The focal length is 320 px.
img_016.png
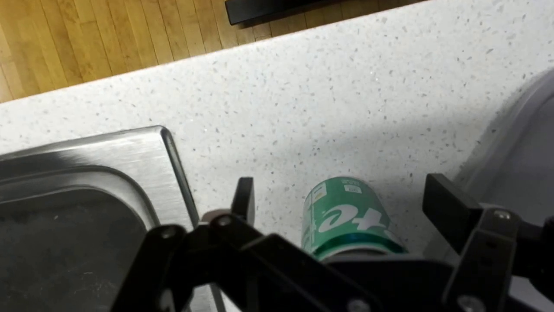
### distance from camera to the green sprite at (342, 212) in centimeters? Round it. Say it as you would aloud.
Seventeen centimetres

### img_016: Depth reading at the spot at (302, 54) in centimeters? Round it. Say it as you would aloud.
Twenty-two centimetres

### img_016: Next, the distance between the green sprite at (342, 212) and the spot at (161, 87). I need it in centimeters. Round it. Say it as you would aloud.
Sixteen centimetres

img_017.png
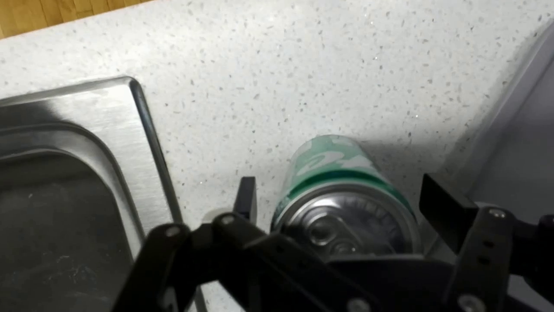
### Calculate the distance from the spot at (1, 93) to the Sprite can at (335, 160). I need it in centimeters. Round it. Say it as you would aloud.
Twenty-four centimetres

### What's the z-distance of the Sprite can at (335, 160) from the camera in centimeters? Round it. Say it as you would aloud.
Fifteen centimetres

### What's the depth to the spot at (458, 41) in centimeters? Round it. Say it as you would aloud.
Nineteen centimetres

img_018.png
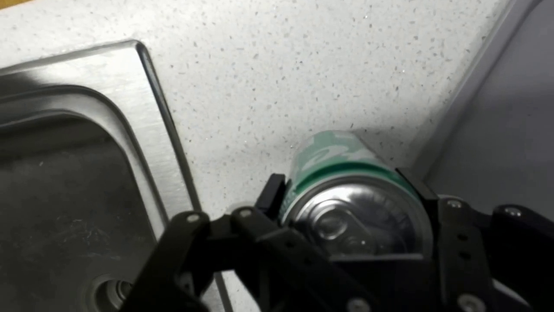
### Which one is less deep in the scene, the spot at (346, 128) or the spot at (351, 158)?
The spot at (351, 158)

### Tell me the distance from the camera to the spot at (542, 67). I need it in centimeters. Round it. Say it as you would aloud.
Twenty centimetres

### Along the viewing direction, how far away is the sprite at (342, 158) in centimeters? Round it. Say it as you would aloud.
Thirteen centimetres

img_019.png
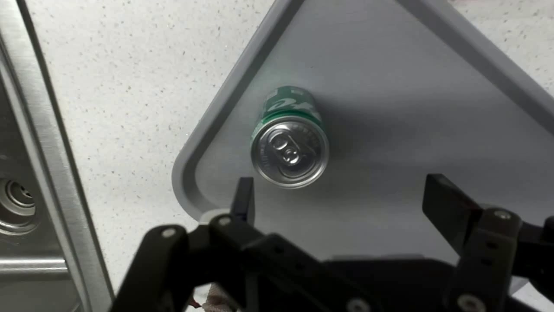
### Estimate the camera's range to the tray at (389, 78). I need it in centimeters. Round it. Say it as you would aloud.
Twenty-nine centimetres

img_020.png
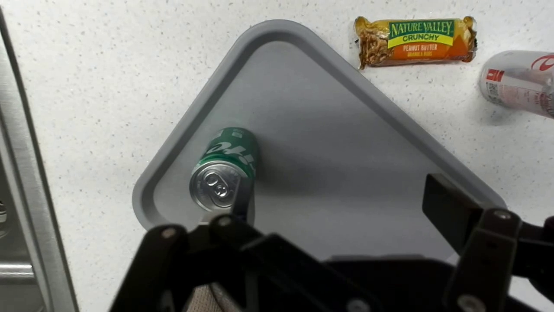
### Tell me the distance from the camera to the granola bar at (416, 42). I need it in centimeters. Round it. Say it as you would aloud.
Thirty-two centimetres

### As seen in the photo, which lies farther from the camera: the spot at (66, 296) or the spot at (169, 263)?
The spot at (66, 296)

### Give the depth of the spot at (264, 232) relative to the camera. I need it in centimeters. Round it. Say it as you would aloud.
Forty-one centimetres

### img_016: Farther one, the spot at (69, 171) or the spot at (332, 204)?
The spot at (69, 171)

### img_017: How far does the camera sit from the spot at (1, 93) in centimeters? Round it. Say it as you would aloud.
Twenty-three centimetres

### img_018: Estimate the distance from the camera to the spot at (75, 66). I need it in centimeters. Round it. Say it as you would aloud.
Twenty-three centimetres

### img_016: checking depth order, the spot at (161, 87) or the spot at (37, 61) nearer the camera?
The spot at (161, 87)

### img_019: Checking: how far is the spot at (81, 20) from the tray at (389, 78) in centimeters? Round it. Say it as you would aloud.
Twenty-eight centimetres

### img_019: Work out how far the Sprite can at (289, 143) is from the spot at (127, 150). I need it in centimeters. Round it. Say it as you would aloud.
Twenty centimetres

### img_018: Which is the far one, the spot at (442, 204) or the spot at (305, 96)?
The spot at (305, 96)

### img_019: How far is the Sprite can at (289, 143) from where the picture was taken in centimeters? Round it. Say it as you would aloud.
Twenty centimetres

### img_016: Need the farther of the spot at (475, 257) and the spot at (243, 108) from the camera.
The spot at (243, 108)

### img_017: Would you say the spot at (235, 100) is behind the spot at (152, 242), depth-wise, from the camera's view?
Yes

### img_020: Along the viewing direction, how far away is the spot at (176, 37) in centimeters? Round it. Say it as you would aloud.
Thirty-three centimetres

